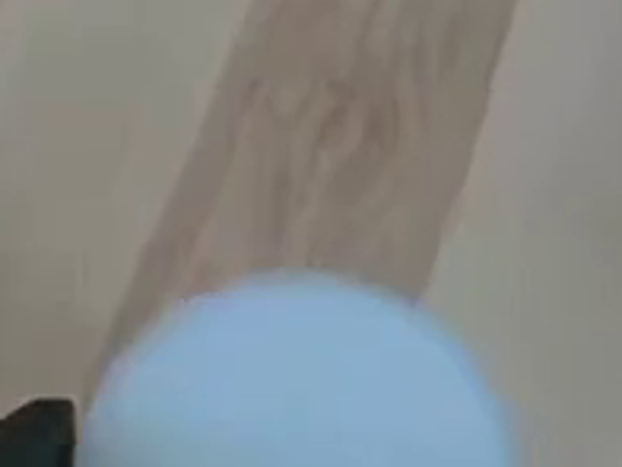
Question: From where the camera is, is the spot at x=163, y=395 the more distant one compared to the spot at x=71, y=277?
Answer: No.

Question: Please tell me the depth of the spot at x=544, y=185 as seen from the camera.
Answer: Roughly 7.4 in.

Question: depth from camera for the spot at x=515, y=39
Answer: Roughly 7.8 in.

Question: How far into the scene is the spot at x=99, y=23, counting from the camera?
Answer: Roughly 7.3 in.

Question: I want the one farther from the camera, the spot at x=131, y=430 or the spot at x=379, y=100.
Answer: The spot at x=379, y=100.

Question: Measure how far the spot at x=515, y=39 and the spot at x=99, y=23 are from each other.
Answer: Roughly 3.0 in.

